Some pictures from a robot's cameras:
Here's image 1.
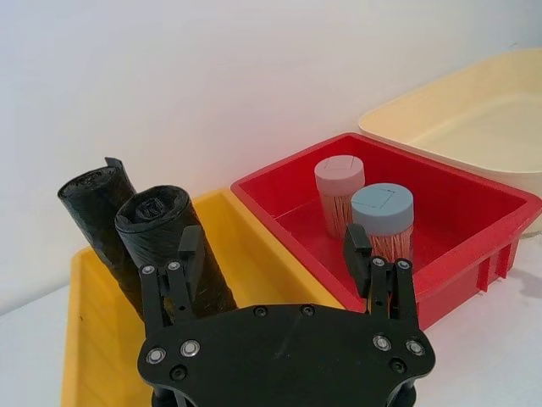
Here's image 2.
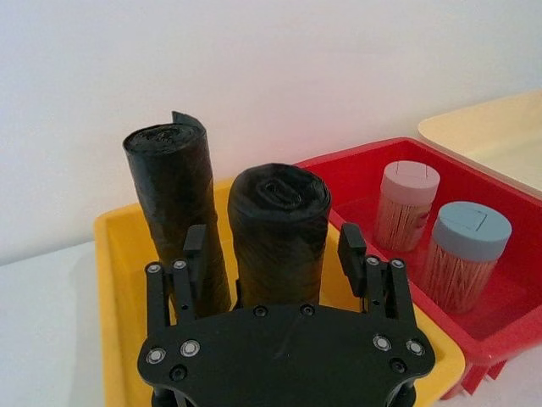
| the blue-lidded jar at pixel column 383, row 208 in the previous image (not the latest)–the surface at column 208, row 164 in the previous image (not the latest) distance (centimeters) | 24.4 |
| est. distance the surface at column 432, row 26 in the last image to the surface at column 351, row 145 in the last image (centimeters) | 18.4 |
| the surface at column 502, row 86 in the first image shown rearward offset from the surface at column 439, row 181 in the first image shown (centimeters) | 23.9 |
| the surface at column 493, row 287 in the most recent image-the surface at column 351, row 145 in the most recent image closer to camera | surface at column 493, row 287 in the most recent image |
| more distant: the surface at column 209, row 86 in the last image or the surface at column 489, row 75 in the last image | surface at column 489, row 75 in the last image |
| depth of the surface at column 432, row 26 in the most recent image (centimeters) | 43.7 |
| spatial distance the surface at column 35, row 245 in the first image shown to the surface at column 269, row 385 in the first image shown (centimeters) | 39.0 |
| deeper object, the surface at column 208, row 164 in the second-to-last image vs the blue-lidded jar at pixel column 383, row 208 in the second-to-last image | surface at column 208, row 164 in the second-to-last image |
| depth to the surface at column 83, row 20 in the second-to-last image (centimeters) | 32.4 |
